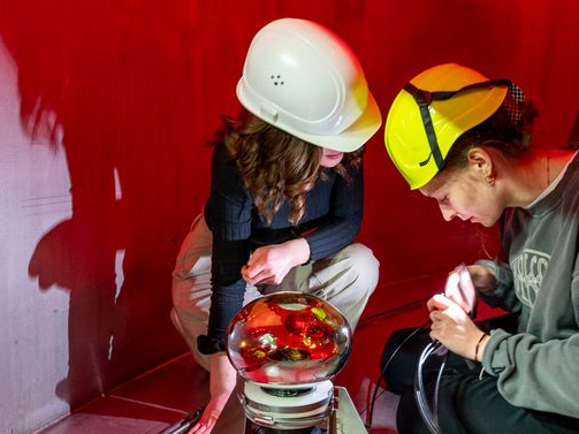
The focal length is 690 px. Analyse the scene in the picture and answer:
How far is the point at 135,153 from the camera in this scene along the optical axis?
236 centimetres

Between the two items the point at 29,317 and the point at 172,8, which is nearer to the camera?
the point at 29,317

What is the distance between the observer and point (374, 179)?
3676 mm

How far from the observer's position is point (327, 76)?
1.75 m

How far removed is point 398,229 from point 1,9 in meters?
2.56

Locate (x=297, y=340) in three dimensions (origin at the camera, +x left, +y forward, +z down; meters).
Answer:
(-0.02, 1.46, 0.26)

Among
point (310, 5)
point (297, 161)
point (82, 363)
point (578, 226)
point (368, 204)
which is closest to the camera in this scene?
point (578, 226)

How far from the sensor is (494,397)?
1.80 metres

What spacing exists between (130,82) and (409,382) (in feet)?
4.43

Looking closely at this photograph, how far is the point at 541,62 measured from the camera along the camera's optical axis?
4.18 meters

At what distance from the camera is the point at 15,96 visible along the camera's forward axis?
72.5 inches

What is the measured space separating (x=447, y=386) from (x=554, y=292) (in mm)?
479

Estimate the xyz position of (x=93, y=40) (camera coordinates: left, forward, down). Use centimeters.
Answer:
(58, 210, -53)

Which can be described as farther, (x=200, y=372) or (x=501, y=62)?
(x=501, y=62)

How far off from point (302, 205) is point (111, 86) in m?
0.73

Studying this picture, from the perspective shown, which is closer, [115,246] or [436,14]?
[115,246]

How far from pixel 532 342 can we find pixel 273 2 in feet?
5.99

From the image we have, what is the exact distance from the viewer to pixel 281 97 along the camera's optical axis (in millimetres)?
1775

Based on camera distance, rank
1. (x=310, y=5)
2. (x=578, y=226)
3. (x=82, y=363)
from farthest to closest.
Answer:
(x=310, y=5) > (x=82, y=363) > (x=578, y=226)

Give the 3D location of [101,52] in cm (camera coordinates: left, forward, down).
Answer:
(57, 214, -50)

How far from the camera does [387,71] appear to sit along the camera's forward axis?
3.58 meters

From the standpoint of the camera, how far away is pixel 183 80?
252 centimetres

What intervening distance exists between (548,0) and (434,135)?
3133 mm
